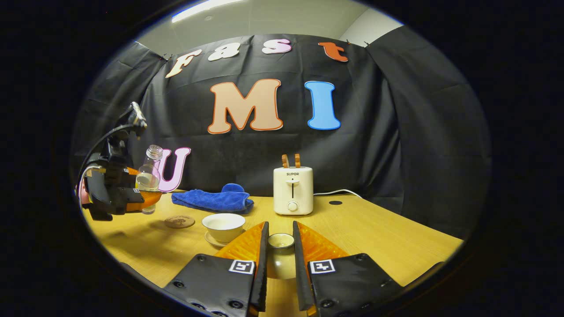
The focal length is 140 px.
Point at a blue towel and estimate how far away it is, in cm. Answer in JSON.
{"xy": [212, 200], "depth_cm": 46.3}
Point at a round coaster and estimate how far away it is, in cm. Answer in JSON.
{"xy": [179, 221], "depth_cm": 29.2}
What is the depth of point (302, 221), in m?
0.37
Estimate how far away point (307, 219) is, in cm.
38.4
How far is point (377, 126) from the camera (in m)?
0.57
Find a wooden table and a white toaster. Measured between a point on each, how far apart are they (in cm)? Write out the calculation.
Wooden table: at (387, 242), depth ~ 17.6 cm
White toaster: at (293, 190), depth ~ 41.1 cm
Difference across the image ~ 19.5 cm
Depth difference = 41.1 - 17.6 = 23.5 cm
Straight-line distance = sqrt(difference across the image**2 + depth difference**2) = sqrt(19.5**2 + 23.5**2) = 30.5 cm
